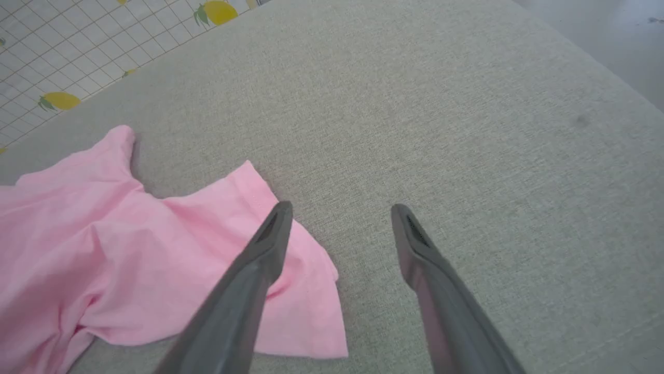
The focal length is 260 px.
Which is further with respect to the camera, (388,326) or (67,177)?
(67,177)

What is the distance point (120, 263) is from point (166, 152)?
0.366 ft

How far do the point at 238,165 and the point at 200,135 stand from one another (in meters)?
0.06

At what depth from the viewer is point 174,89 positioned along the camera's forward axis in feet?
0.94

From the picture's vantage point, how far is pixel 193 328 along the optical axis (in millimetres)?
58

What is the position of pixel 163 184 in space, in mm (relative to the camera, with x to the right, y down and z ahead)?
(-145, -1, 218)

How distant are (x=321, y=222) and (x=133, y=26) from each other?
893 millimetres

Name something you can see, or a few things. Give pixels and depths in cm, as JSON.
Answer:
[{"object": "garment", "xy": [306, 306], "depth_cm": 14.4}]

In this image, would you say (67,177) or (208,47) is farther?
(208,47)

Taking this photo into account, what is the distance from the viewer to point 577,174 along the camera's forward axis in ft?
0.51

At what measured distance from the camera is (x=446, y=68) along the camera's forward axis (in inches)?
8.32

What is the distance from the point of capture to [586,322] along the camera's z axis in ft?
0.40

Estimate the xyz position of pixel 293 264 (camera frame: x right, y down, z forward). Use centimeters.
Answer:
(-2.3, 4.8, 15.6)

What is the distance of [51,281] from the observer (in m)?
0.16

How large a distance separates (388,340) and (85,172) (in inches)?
11.40

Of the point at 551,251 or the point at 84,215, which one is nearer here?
the point at 551,251

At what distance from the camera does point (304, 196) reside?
184 mm

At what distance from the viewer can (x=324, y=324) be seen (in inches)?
5.44
